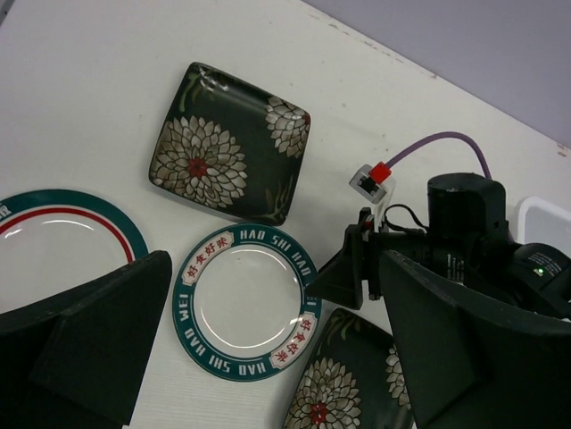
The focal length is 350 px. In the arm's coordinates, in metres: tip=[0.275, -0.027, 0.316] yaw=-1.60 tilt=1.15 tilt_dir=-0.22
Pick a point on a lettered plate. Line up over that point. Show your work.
Lettered plate: pixel (245, 313)
Going straight down, the gripper lands at: (186, 285)
Offset right in the picture: about 0.079 m
Offset up in the picture: about -0.035 m
Picture right, in the arm's axes = (cos(yaw), sin(yaw)) = (cos(-1.60), sin(-1.60)) = (-0.029, -1.000)
Picture up, in the arm's axes = (-sin(yaw), cos(yaw)) = (1.000, -0.029)
Move = offset right * picture right + offset up * picture up = 0.079 * (-0.029, -1.000) + (-0.035) * (1.000, -0.029) = (-0.037, -0.078) m
Goal = tip + move = (0.275, -0.027) + (-0.037, -0.078) = (0.238, -0.105) m
Length of the move = sqrt((-0.037)^2 + (-0.078)^2) = 0.086 m
Lined up to begin with (within 0.02 m)? 0.086 >= 0.02, so no
